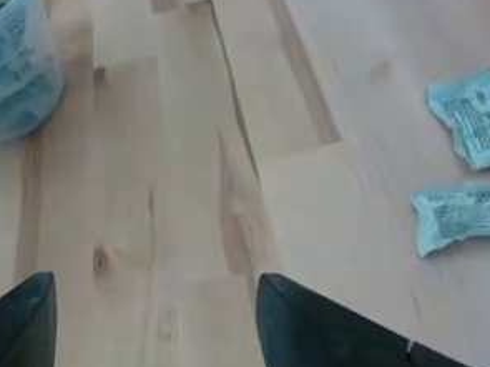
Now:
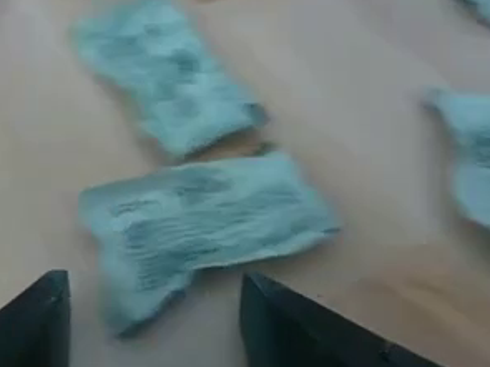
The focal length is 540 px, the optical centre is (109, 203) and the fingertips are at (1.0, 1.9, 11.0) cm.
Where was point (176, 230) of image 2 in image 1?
[465, 213]
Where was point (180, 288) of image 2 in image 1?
[459, 240]
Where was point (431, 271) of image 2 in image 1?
out of view
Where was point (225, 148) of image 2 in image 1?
out of view
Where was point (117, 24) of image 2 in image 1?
[456, 90]
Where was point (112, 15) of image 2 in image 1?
[455, 84]
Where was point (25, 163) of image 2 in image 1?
[384, 162]
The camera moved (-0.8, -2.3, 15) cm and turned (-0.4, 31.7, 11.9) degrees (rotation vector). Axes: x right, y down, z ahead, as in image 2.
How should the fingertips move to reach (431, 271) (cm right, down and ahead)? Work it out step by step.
Same point in image 1: out of view, so can't triangulate
Estimated depth ≈ 11.7 cm
Right of the camera = (x − centre x) × depth ÷ focal length = (431 − 109) × 11.7 ÷ 540 = 7.0 cm
Down from the camera = (y − centre y) × depth ÷ focal length = (271 − 203) × 11.7 ÷ 540 = 1.5 cm
Offset = (right, down, depth) − fingertips = (7.0, 1.5, 11.7) − (1.0, 1.9, 11.0) = (6.0, -0.4, 0.7) cm
Is that point where the fingertips would close? no
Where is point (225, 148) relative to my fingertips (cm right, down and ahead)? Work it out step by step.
Same point in image 1: out of view, so can't triangulate
Estimated depth ≈ 13.4 cm
Right of the camera = (x − centre x) × depth ÷ focal length = (225 − 109) × 13.4 ÷ 540 = 2.9 cm
Down from the camera = (y − centre y) × depth ÷ focal length = (148 − 203) × 13.4 ÷ 540 = -1.4 cm
Offset = (right, down, depth) − fingertips = (2.9, -1.4, 13.4) − (1.0, 1.9, 11.0) = (1.9, -3.3, 2.4) cm
Is that point where the fingertips would close? no
